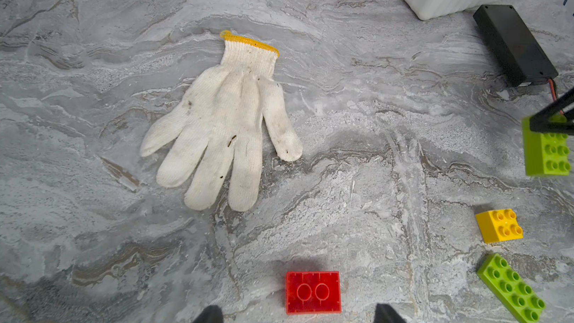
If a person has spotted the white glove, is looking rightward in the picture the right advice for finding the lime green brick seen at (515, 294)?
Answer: yes
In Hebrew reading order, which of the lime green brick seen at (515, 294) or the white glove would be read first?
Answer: the lime green brick
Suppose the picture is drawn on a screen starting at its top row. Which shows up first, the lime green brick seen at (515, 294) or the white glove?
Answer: the white glove
